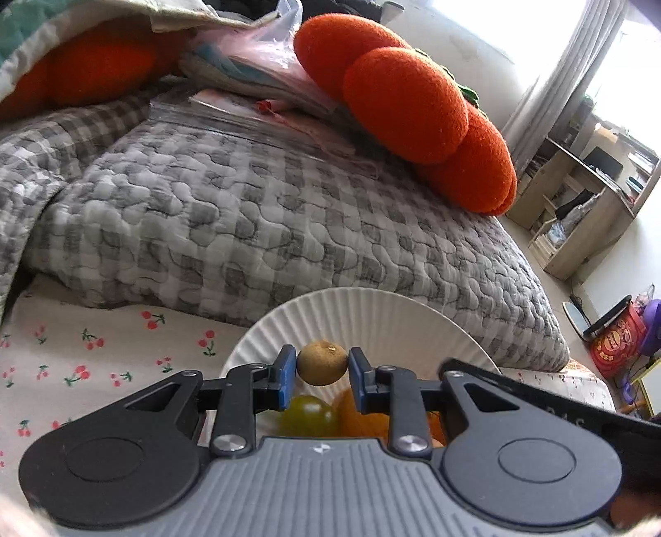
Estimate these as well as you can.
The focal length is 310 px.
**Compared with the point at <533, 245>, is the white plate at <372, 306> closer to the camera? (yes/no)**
yes

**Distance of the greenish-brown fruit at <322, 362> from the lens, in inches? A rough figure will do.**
6

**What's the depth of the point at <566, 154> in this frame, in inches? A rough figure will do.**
60

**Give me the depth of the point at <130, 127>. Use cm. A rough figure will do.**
28

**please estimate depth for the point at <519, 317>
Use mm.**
265

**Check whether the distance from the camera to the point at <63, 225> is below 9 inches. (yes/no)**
yes

